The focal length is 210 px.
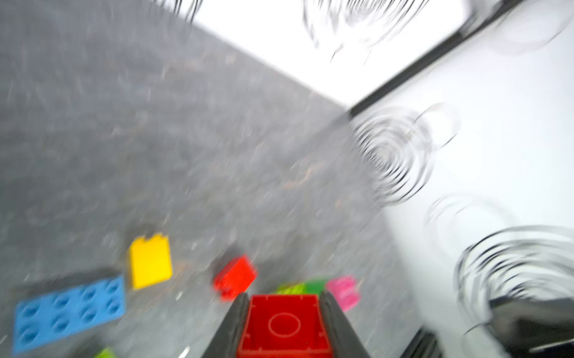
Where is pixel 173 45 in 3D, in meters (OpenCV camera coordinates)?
(-0.183, -0.201, 0.329)

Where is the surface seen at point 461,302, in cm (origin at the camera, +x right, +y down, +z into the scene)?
(48.3, 32.1, 59.2)

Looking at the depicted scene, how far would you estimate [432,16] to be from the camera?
56.3 cm

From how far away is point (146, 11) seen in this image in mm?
316

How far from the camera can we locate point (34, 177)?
18.4 cm

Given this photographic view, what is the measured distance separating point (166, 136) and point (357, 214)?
45.8 cm

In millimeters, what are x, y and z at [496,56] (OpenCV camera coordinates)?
(557, -307, 568)

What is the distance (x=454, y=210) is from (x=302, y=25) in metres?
0.628

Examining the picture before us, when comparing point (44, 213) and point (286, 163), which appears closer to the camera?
point (44, 213)

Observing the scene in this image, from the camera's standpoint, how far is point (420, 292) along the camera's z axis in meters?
0.652

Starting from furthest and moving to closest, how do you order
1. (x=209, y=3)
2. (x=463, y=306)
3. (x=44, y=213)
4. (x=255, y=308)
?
1. (x=463, y=306)
2. (x=209, y=3)
3. (x=44, y=213)
4. (x=255, y=308)

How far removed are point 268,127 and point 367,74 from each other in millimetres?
479

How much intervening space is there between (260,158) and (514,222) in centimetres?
64.4

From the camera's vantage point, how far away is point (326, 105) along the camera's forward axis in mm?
637

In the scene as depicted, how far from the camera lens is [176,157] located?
0.277m

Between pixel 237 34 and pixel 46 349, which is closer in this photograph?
pixel 46 349

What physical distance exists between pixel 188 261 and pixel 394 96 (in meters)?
0.788

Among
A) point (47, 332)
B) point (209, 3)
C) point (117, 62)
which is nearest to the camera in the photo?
point (47, 332)

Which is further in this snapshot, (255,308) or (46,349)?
(46,349)

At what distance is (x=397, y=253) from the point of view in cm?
63.6

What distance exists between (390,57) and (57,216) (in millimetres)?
814

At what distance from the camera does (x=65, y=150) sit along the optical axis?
20.3 cm

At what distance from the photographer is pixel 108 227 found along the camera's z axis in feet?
0.680
